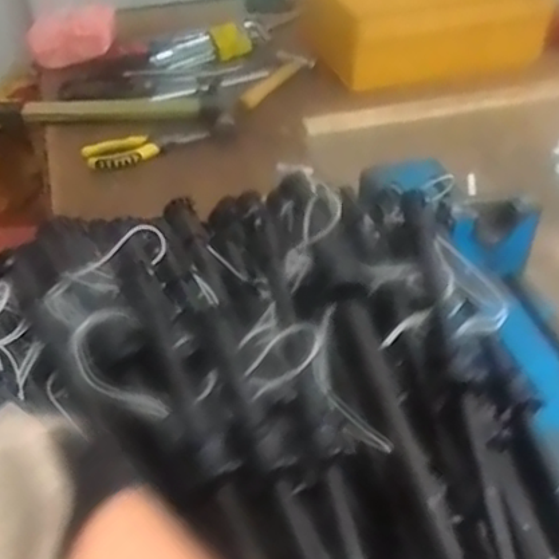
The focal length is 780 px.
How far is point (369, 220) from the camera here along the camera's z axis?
59.8 centimetres

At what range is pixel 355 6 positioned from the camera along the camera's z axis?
0.98 m

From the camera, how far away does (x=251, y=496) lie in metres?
0.35

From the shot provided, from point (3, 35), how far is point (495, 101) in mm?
764

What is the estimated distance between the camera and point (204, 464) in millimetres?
353

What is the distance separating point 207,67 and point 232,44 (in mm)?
51

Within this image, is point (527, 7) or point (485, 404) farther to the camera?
point (527, 7)

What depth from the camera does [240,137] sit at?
950mm

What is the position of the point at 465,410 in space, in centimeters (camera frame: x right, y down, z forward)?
(10.4, 7.4, 44.0)

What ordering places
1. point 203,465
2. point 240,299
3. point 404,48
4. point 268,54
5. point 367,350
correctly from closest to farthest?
point 203,465
point 367,350
point 240,299
point 404,48
point 268,54

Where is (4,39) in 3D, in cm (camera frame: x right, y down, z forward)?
(-44.1, -38.2, 125.1)

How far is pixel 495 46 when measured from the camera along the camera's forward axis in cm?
104.5

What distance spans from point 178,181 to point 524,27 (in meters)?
0.50

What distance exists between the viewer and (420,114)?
3.259 ft

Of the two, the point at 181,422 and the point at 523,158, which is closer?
the point at 181,422

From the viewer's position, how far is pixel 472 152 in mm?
903

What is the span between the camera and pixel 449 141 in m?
0.94

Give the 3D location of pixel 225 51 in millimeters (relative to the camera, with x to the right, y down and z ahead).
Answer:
(-78, -322, 1128)

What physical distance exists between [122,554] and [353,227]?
39.5cm

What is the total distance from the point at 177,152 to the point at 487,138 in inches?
14.22

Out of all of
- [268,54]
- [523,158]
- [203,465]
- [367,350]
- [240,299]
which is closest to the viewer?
[203,465]

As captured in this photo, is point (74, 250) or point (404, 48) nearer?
point (74, 250)

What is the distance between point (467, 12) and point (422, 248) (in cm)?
61.4
